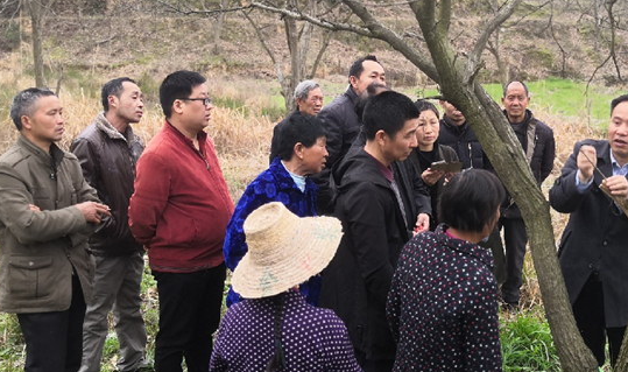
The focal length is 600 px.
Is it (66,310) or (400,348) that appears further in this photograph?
(66,310)

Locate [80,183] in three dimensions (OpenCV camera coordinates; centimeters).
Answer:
(-127, -1, 331)

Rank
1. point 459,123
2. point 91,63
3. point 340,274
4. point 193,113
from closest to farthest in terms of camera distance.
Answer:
point 340,274, point 193,113, point 459,123, point 91,63

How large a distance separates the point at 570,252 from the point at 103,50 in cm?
2705

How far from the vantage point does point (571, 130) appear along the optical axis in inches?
394

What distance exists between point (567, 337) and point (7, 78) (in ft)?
59.4

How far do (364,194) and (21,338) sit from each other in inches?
126

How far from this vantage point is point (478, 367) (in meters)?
2.08

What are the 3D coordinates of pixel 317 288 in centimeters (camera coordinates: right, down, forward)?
(2, 50, 295)

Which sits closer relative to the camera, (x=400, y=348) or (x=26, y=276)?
(x=400, y=348)

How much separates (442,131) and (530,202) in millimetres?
2201

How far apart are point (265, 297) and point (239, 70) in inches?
953

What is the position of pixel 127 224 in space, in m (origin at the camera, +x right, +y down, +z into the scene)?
(-1.16, 0.24, 3.77)

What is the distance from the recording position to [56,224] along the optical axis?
2.91 m

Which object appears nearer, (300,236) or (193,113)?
(300,236)

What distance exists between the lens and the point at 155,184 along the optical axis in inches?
124

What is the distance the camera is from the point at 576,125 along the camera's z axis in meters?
10.7

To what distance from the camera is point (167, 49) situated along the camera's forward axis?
28.0 metres

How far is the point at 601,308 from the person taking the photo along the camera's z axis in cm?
322

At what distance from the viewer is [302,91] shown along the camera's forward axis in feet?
15.8

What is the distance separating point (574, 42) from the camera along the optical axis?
23.9 m

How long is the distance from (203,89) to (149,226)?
0.80m

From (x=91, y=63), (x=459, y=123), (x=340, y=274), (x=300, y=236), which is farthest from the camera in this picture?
(x=91, y=63)
